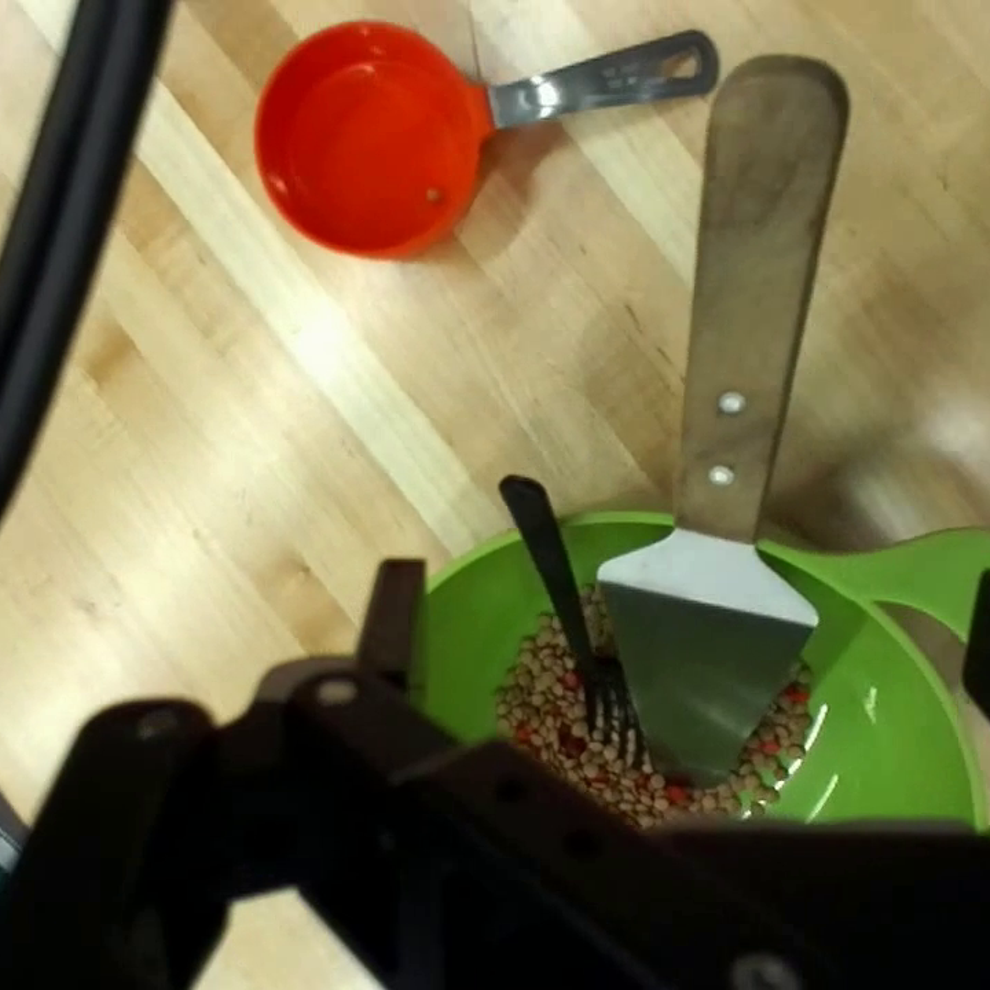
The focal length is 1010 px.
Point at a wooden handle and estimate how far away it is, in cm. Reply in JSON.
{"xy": [777, 121], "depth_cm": 19.6}
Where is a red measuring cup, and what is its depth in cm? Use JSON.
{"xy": [374, 121], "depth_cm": 35.8}
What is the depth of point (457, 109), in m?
0.334
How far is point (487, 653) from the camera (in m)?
0.366
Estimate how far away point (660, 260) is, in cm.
34.6
